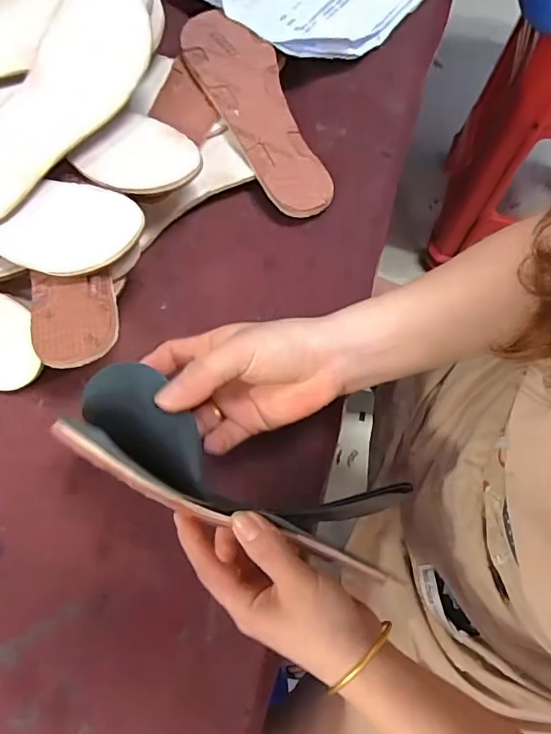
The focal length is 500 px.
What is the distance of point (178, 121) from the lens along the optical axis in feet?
1.649

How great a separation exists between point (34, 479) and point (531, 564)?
374 millimetres

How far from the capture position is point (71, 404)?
1.396ft

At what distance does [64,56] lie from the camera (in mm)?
458

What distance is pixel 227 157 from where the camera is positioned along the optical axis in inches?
19.51

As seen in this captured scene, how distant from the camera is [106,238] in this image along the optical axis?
39.8cm

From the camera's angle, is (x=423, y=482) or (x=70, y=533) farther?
(x=423, y=482)

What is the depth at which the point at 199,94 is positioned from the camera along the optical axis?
19.88 inches

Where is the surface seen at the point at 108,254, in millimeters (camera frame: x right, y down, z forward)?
(-118, -75, 391)

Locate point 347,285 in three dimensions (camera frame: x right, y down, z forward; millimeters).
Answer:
(71, -70, 481)

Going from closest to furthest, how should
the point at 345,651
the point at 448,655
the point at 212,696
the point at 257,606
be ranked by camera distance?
the point at 345,651 < the point at 257,606 < the point at 212,696 < the point at 448,655

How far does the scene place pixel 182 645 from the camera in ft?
1.171

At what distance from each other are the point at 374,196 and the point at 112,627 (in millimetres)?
440

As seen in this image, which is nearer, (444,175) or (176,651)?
(176,651)

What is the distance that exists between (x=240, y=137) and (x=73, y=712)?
1.616 feet

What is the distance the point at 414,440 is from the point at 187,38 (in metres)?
0.431

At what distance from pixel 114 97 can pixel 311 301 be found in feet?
0.739

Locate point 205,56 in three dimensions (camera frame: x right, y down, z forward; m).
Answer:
(-0.058, -0.273, 0.509)

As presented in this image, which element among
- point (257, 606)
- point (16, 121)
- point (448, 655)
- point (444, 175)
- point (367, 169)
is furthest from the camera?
point (444, 175)

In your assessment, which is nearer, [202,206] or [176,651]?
[176,651]

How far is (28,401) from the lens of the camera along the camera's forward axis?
1.433 ft

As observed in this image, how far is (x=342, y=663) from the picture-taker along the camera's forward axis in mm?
265

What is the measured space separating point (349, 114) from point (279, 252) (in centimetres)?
16.6
